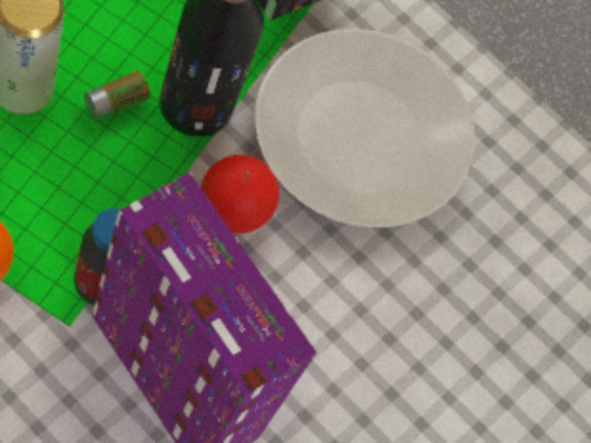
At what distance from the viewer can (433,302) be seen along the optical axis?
4.222 ft

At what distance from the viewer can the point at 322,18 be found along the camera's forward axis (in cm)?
137.6

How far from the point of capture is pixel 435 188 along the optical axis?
131.1 cm

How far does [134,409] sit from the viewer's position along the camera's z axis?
1198 mm

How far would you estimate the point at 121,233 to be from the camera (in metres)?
1.054

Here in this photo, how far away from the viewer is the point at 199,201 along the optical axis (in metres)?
1.049

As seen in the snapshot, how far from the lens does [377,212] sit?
1.291 metres

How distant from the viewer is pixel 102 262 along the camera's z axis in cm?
115.1

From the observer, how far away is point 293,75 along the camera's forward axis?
4.360 ft
